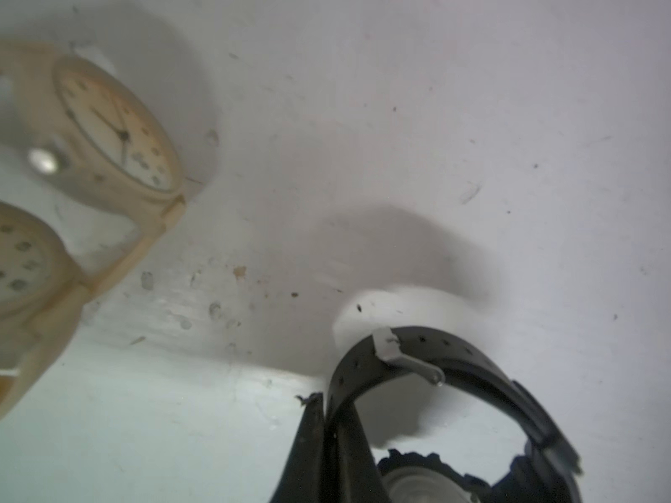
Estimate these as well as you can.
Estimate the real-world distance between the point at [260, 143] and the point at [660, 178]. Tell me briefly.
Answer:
approx 150 mm
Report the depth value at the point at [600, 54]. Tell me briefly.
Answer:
The point at [600, 54] sits about 92 mm away.
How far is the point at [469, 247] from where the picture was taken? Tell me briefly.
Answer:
It's 102 mm away.
